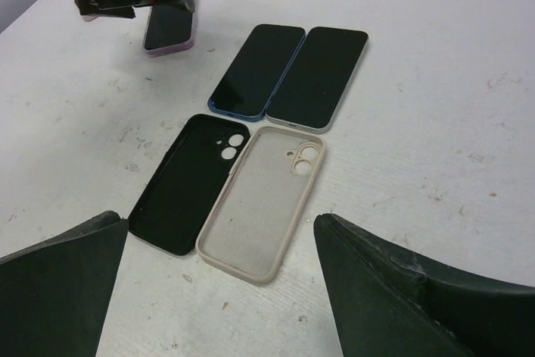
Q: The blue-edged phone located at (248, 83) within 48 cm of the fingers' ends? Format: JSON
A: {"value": true}
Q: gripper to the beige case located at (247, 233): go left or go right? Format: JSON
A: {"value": "right"}
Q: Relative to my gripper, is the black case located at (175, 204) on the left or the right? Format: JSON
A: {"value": "left"}
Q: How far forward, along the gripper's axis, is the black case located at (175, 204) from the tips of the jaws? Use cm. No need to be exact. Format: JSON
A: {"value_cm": 11}
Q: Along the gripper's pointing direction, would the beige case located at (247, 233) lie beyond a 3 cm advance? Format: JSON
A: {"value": true}
